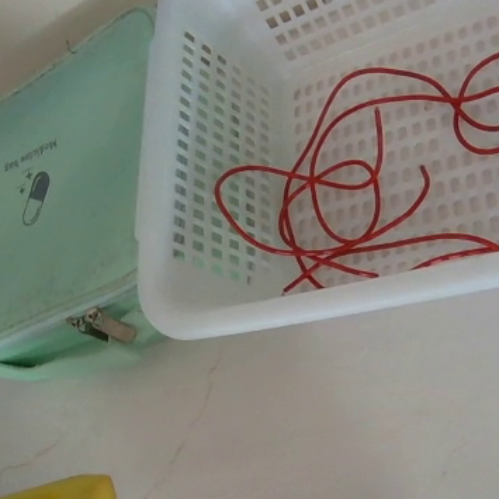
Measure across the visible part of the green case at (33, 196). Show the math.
Physical size ≈ 22.8 cm
Edge pixels: (32, 81), (37, 377)
Apparent size = √((37 − 32)² + (377 − 81)²) = 296 px
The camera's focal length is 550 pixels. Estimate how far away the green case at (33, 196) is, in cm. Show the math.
Depth = focal length × physical size / apparent size = 550 × 22.8 / 296 = 42.4 cm
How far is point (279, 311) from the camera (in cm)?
24.7
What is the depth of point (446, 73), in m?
0.357
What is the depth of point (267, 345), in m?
0.370
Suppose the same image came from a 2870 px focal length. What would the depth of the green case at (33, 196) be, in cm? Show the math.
Depth = focal length × physical size / apparent size = 2870 × 22.8 / 296 = 221.1 cm
